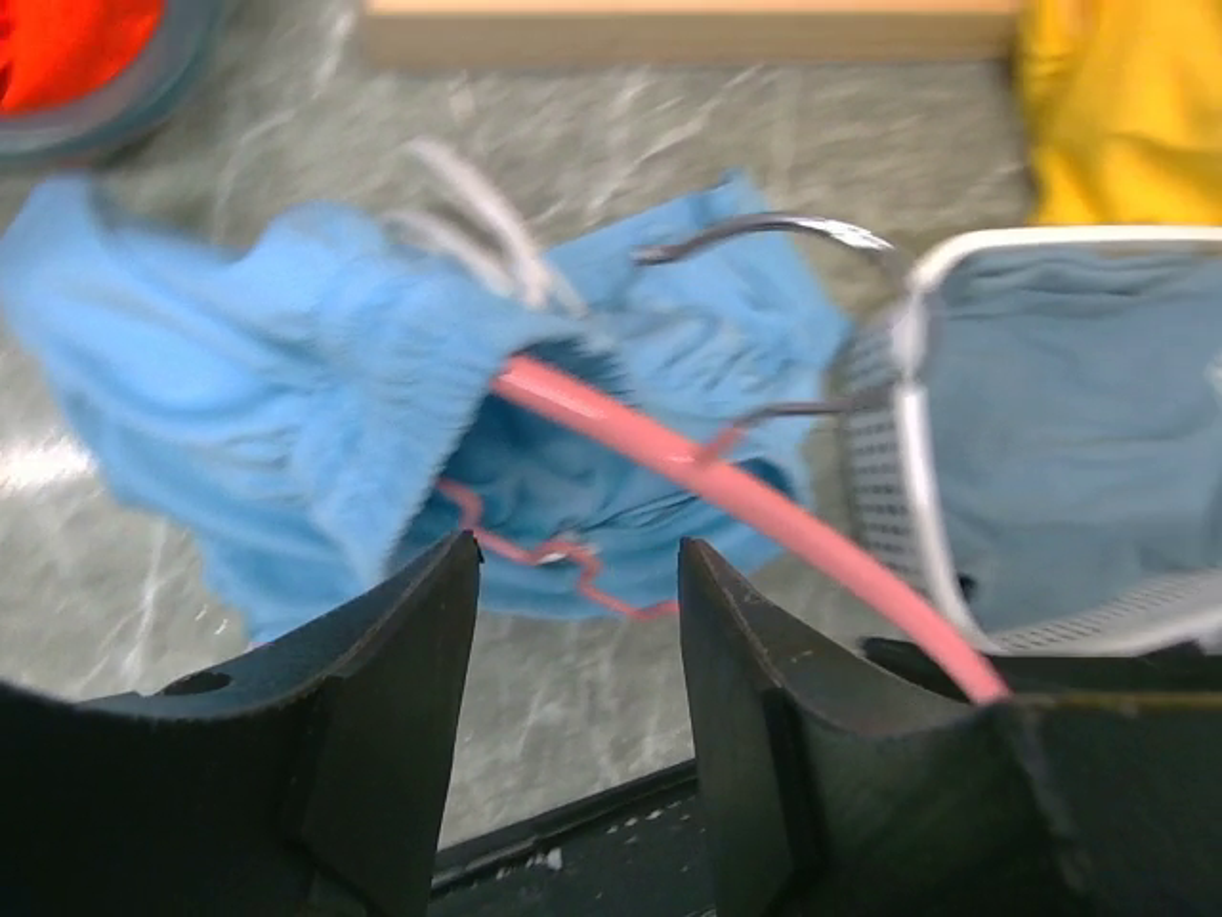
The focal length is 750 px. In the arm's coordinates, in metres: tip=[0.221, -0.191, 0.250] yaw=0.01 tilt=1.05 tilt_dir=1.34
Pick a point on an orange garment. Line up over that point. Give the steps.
Orange garment: at (65, 48)
Spot straight below the gripper: (416, 552)
Offset right in the image ≈ -0.144 m
Offset up in the image ≈ 0.181 m
Image right, in the arm's axes = (cos(yaw), sin(yaw)) = (cos(0.01), sin(0.01)) = (1.000, 0.010)
Image up, in the arm's axes = (-sin(yaw), cos(yaw)) = (-0.010, 1.000)
Move = offset right · image right + offset up · image up = -0.144 · (1.000, 0.010) + 0.181 · (-0.010, 1.000) = (-0.146, 0.180) m
New position = tip + move = (0.221, -0.191) + (-0.146, 0.180) = (0.075, -0.011) m
Length of the move = √((-0.146)² + 0.180²) = 0.232 m
Lined up before the move (within 0.02 m)? 0.232 ≥ 0.02, so no
